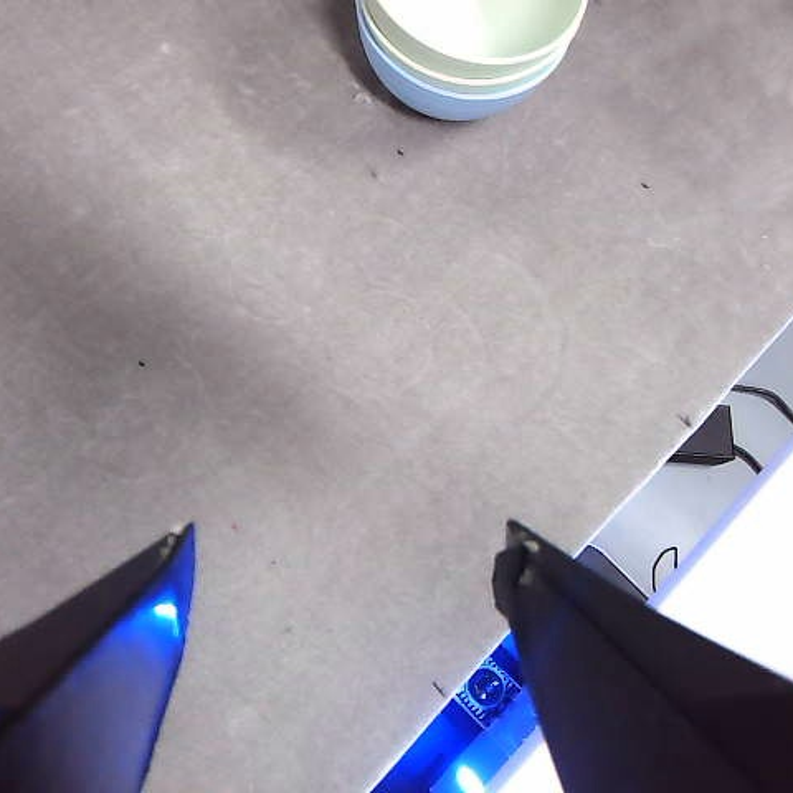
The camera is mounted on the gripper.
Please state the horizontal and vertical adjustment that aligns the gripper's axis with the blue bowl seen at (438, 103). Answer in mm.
57 mm right, then 80 mm up.
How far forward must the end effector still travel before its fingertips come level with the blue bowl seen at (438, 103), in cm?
39.8 cm.
